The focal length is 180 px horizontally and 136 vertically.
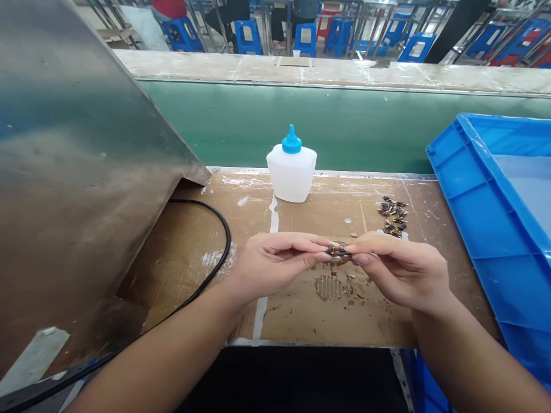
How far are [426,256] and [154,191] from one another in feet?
1.198

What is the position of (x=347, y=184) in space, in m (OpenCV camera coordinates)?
(0.171, -0.068, 0.407)

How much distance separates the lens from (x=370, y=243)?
0.572 ft

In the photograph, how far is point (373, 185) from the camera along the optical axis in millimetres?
402

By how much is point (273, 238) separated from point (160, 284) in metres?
0.260

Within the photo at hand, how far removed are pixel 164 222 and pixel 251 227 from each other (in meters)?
0.172

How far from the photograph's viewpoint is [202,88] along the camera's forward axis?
2.392 ft

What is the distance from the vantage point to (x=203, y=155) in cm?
53.3

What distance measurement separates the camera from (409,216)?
348 mm

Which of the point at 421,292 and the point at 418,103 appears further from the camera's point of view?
the point at 418,103

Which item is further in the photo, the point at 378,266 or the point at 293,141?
the point at 293,141

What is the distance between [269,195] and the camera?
1.341 feet

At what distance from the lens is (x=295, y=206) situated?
0.385 meters

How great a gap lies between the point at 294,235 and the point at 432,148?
0.494 meters

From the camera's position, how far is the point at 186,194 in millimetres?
427

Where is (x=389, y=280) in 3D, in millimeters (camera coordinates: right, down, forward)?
(115, 100, 167)

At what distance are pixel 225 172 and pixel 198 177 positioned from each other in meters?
0.075

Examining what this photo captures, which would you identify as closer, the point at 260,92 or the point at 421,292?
the point at 421,292

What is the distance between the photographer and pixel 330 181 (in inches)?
16.48

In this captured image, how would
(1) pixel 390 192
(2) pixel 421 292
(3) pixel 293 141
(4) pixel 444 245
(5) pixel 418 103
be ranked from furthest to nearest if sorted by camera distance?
1. (5) pixel 418 103
2. (1) pixel 390 192
3. (4) pixel 444 245
4. (3) pixel 293 141
5. (2) pixel 421 292

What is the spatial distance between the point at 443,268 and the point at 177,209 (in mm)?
446

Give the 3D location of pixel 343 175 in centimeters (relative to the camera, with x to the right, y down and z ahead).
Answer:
(17.0, -10.4, 43.1)

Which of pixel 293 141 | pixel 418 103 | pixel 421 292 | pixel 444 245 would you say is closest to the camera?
pixel 421 292
